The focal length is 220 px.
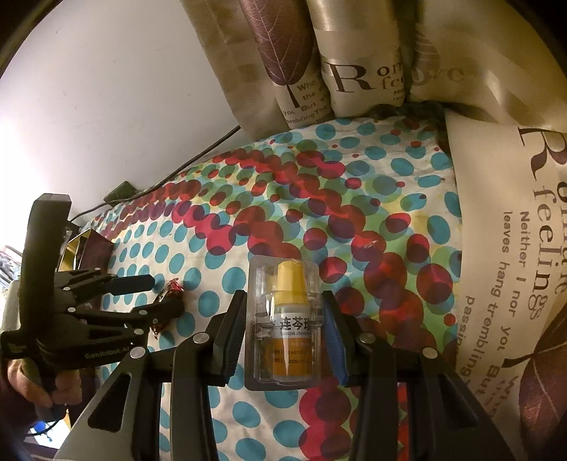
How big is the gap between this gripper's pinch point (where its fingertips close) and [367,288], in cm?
6.0

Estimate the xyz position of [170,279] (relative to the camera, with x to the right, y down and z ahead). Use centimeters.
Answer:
(-11.9, 4.1, 20.9)

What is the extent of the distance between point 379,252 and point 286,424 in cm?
14.3

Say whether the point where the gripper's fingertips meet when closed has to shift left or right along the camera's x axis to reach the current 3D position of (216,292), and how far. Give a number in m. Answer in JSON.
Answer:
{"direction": "left", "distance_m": 0.059}

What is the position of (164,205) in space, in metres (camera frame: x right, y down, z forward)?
(-0.169, -0.051, 0.277)

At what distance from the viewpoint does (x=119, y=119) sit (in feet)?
0.714

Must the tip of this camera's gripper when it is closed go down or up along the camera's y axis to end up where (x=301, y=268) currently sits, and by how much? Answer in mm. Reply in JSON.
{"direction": "up", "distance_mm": 21}

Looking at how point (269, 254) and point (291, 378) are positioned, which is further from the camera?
point (269, 254)

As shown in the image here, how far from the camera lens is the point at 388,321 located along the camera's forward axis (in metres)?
0.128

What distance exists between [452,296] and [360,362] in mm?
105

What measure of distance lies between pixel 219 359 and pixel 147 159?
348 millimetres

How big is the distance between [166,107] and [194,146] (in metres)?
0.077

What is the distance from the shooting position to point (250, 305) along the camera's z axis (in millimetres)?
119

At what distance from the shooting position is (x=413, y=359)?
0.219ft

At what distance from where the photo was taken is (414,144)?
0.625 feet

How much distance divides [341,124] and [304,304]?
22.4 centimetres

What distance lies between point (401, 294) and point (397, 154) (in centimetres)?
14.5

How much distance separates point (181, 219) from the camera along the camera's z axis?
249 millimetres

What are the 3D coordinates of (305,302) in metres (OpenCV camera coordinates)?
(0.011, 0.031, 0.108)

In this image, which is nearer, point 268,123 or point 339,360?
point 339,360

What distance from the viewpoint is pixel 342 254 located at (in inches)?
6.36

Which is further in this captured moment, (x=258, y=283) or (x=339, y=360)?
(x=258, y=283)

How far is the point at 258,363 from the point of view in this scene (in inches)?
3.95

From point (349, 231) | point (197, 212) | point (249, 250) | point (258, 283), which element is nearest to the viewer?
point (258, 283)

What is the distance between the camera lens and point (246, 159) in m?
0.260

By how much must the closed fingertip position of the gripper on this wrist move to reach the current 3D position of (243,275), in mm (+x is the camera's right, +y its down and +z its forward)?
(-35, -7, 53)

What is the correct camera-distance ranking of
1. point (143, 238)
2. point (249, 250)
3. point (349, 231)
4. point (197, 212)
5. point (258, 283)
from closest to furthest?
point (258, 283), point (349, 231), point (249, 250), point (197, 212), point (143, 238)
